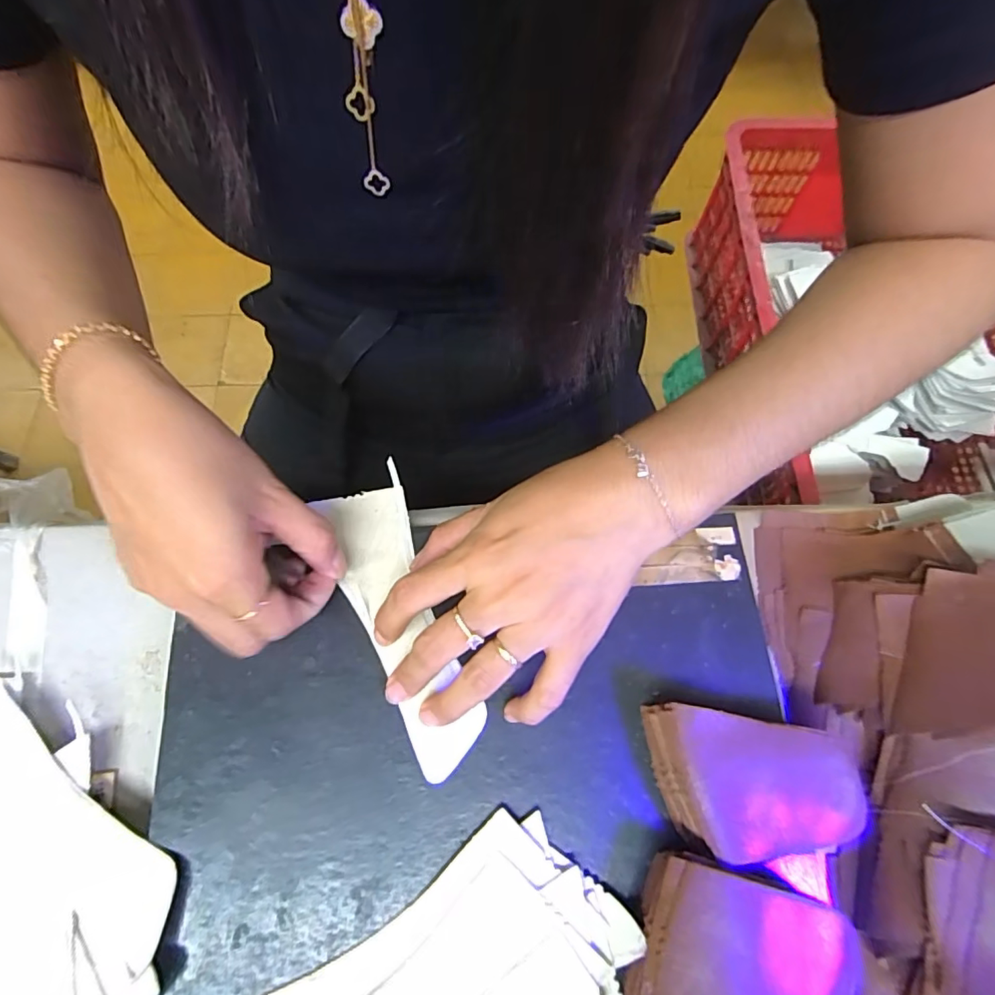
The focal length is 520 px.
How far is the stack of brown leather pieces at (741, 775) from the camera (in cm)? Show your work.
Edge pixels: (652, 772), (868, 815)
Physical span: about 10.1 cm
Span in pixels = sqrt((868 - 652)^2 + (815 - 772)^2) = 220 px
Distance = focal length * physical span / span in pixels = 520 * 10.1 / 220 = 23.9 cm
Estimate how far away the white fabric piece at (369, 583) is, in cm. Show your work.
Edge pixels: (350, 495), (455, 770)
Physical span: about 15.2 cm
Span in pixels = sqrt((455 - 350)^2 + (770 - 495)^2) = 294 px
Distance = focal length * physical span / span in pixels = 520 * 15.2 / 294 = 26.9 cm
